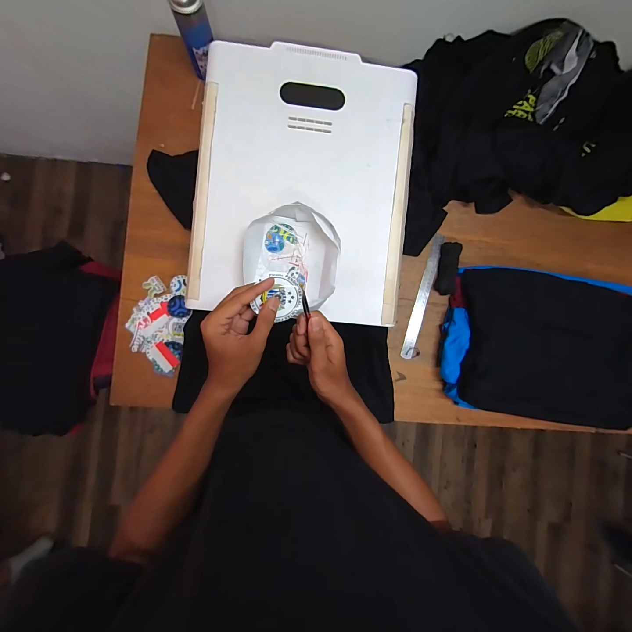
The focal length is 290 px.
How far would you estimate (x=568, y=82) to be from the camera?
2.033 ft

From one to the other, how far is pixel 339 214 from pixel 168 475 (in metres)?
0.486

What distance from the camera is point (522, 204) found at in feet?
2.490

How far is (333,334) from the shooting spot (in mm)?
393

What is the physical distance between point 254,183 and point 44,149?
154.6 cm

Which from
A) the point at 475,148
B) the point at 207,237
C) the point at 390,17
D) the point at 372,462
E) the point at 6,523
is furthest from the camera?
the point at 6,523

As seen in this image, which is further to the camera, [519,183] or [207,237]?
[519,183]

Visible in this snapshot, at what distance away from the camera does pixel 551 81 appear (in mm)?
628

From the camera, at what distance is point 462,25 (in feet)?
2.183

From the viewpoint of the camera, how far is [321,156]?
553 millimetres

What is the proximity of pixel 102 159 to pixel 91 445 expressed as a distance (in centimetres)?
139.0

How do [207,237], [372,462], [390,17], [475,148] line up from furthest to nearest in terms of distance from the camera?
[390,17] → [475,148] → [207,237] → [372,462]

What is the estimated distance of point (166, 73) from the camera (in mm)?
697

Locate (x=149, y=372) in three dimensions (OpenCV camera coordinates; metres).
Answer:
(-0.381, 0.129, 0.669)

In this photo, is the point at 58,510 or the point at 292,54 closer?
the point at 292,54

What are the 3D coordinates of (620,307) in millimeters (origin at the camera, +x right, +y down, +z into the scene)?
(776, -23, 744)

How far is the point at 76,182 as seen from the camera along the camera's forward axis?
1.449 meters

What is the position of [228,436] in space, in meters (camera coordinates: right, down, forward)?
(-0.125, 0.172, 0.418)

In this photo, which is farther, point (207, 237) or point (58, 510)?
point (58, 510)

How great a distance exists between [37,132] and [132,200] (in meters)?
1.222

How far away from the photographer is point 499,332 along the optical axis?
0.712m

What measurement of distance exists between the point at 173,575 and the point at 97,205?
1.734 meters

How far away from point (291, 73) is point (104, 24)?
1.336 m
